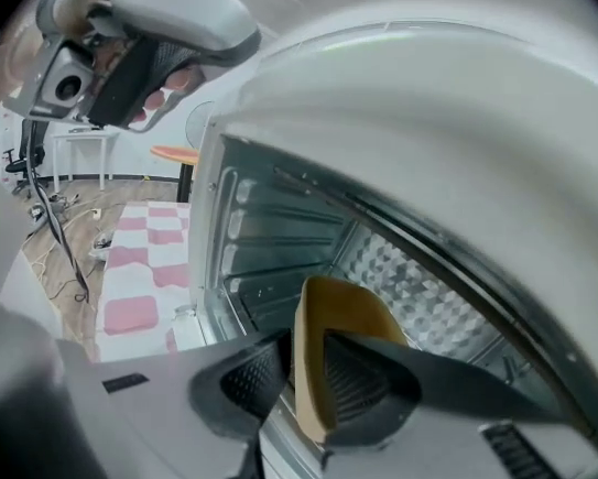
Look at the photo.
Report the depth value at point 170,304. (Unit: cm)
Point 170,304 appears at a camera distance of 20.9 cm.
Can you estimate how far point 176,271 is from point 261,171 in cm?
Measured point to point, point 261,171 and point 176,271 are 25.2 cm apart.
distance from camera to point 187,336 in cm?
Point 187,336 is at a depth of 16.7 cm.
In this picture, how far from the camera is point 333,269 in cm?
Point 333,269 is at a depth of 30.1 cm.
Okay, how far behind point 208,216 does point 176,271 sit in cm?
Behind point 208,216, at a greater camera distance, sits point 176,271, by 11.9 cm.
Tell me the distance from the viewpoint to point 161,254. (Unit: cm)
The distance between the lens and point 161,254 is 28.1 cm.
